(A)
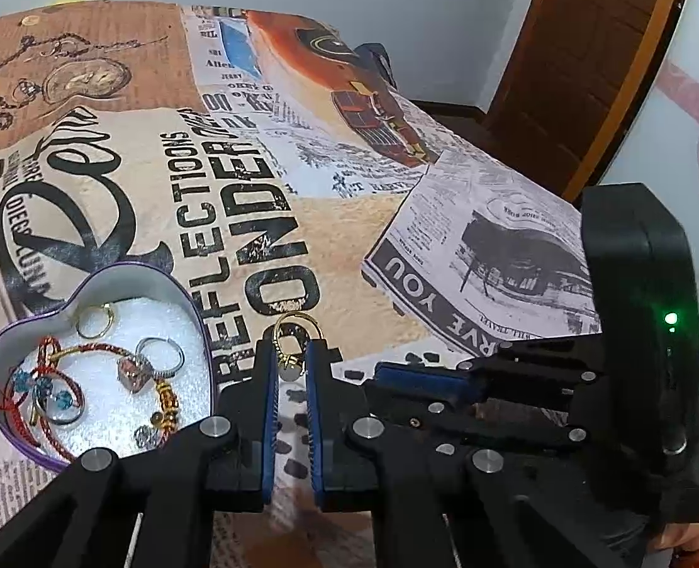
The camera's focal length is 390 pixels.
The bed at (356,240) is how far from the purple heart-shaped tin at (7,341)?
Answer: 20.3cm.
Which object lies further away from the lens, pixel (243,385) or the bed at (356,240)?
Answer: The bed at (356,240).
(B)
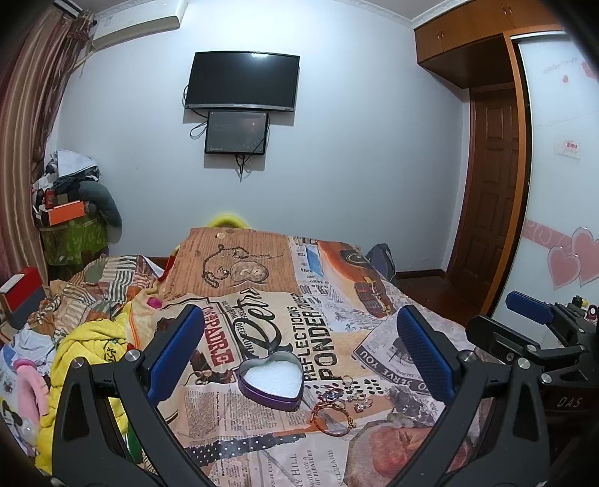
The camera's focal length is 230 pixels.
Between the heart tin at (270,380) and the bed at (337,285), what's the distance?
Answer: 49.9cm.
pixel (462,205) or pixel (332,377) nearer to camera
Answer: Pixel (332,377).
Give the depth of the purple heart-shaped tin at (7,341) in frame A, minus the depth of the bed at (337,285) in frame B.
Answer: -65.2cm.
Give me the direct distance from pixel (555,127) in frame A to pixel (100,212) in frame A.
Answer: 204.6cm.
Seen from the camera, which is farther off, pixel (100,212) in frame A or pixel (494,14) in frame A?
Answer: Pixel (494,14) in frame A.
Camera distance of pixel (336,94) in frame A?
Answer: 53.4cm.
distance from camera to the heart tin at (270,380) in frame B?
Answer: 29.3cm.
